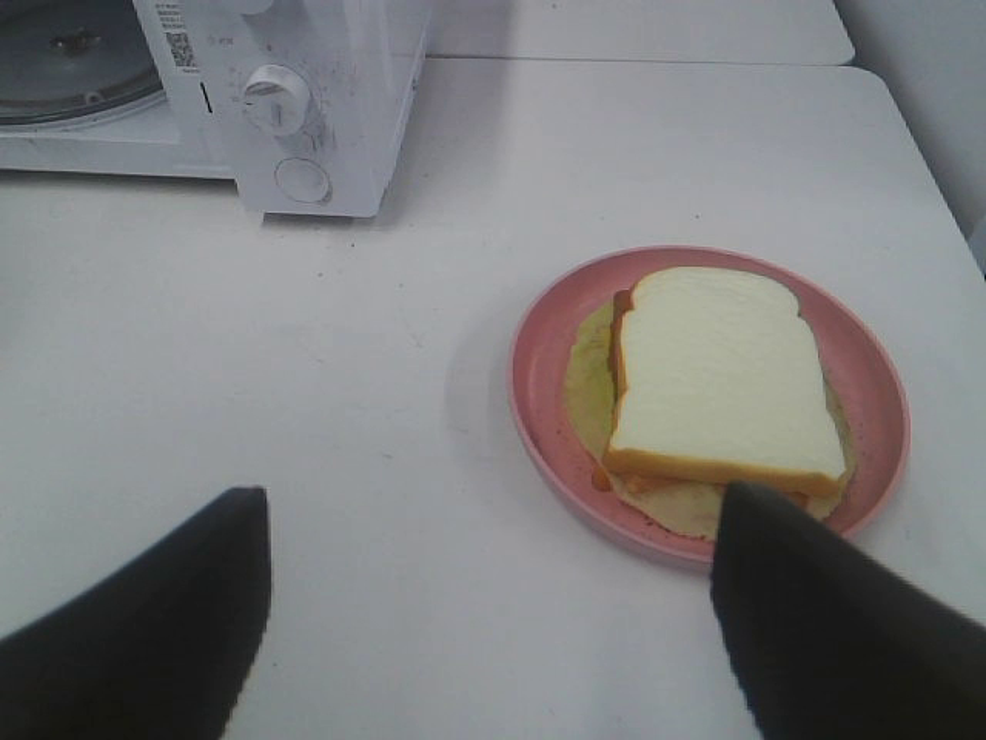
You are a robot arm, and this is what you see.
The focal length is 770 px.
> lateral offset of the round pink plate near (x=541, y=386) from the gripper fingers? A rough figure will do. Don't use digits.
Three centimetres to the right
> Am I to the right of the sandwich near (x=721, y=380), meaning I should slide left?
No
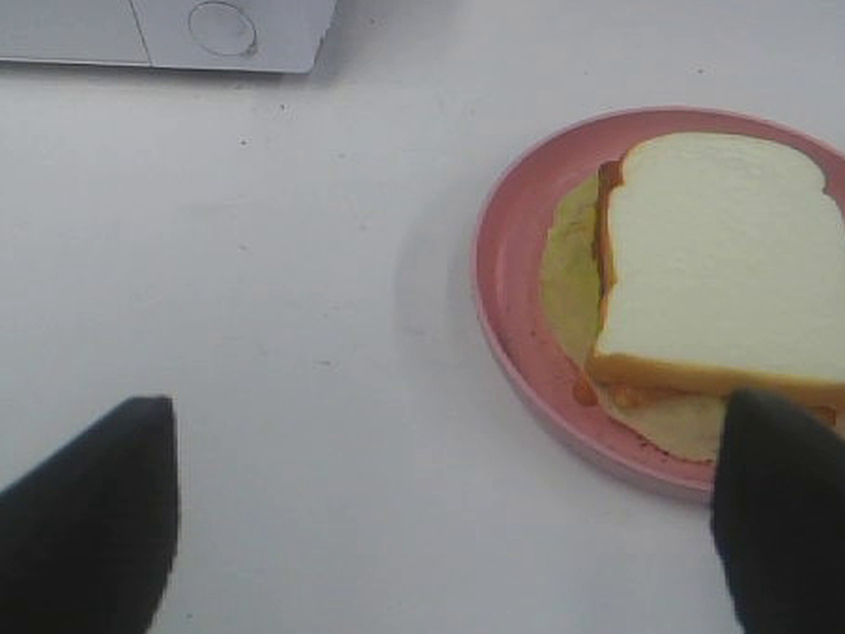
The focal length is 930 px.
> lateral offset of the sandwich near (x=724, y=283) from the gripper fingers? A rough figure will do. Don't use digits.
Twelve centimetres to the right
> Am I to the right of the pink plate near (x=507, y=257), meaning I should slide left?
No
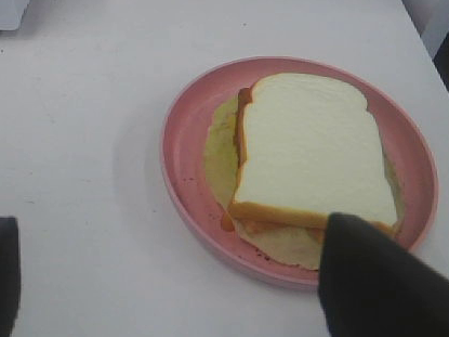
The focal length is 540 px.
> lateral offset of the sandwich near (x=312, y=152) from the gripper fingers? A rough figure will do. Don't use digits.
Ten centimetres to the right
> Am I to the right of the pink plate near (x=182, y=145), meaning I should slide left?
No
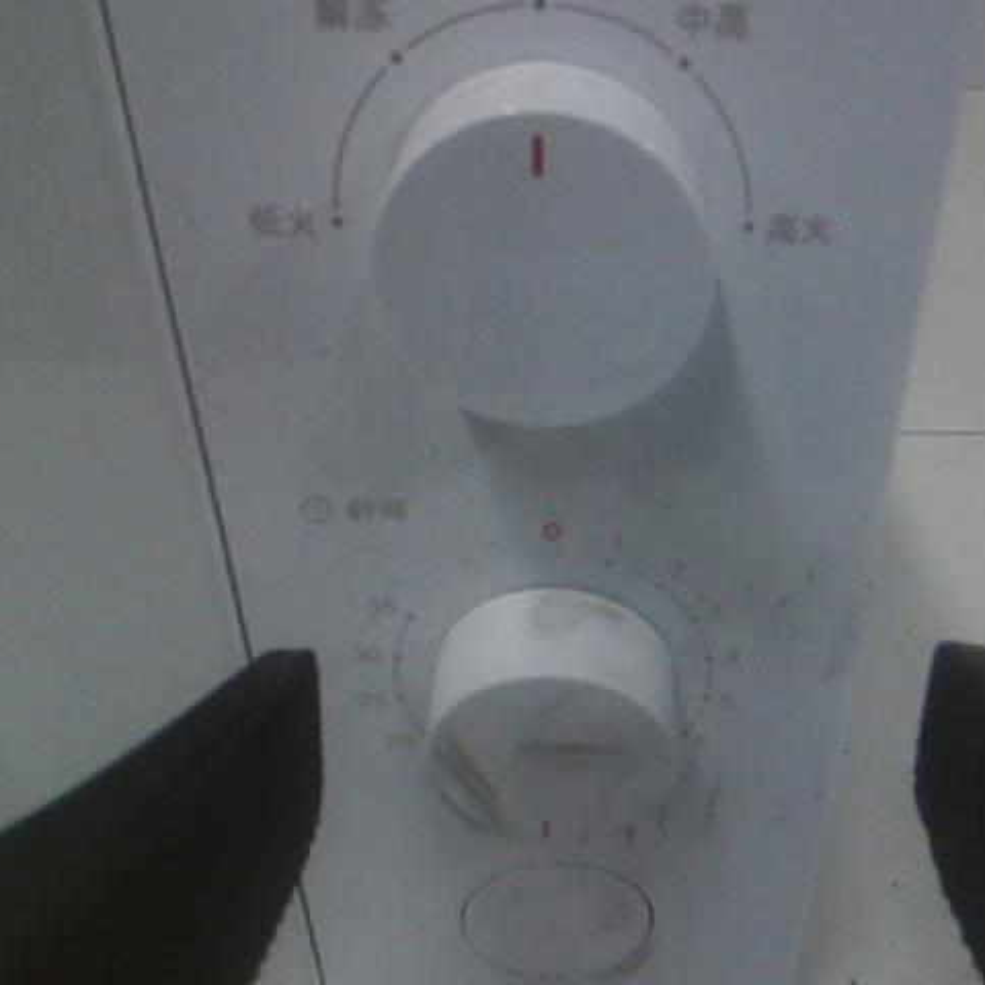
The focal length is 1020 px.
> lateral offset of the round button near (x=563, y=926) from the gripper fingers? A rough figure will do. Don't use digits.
One centimetre to the left
